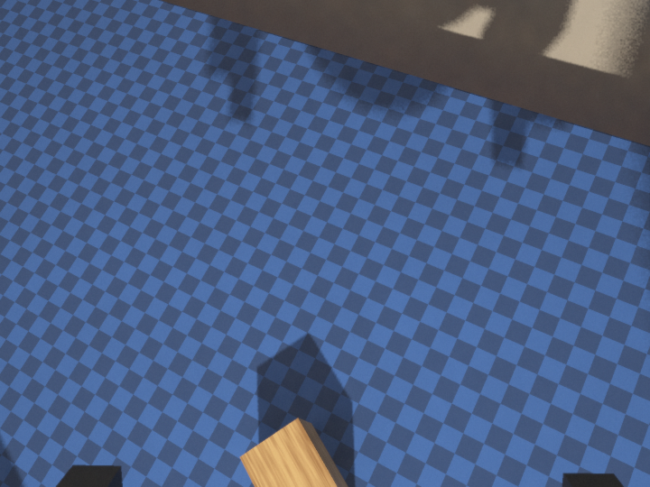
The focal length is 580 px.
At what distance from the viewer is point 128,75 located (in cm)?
32.0

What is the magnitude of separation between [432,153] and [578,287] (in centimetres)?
8.6

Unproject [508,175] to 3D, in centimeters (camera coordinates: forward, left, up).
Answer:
(25.5, -8.1, 3.0)

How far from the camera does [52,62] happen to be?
33.5 cm

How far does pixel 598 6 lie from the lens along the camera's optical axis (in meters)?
0.27

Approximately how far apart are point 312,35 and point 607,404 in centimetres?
30.6

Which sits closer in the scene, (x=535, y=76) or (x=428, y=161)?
(x=428, y=161)

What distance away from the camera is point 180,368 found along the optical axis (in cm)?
25.1

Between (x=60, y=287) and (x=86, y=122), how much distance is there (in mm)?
94

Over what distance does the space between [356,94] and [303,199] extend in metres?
0.06

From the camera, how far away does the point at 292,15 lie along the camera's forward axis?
40.0cm

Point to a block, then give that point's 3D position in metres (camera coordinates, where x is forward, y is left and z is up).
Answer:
(292,460), at (0.205, 0.011, -0.077)

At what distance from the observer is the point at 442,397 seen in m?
0.23

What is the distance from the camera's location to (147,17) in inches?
13.14

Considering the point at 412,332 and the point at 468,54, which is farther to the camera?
the point at 468,54

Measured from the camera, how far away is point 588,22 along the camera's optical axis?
0.935ft

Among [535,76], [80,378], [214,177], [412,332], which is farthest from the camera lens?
[535,76]

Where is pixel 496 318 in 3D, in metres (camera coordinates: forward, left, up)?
(0.233, -0.069, -0.030)
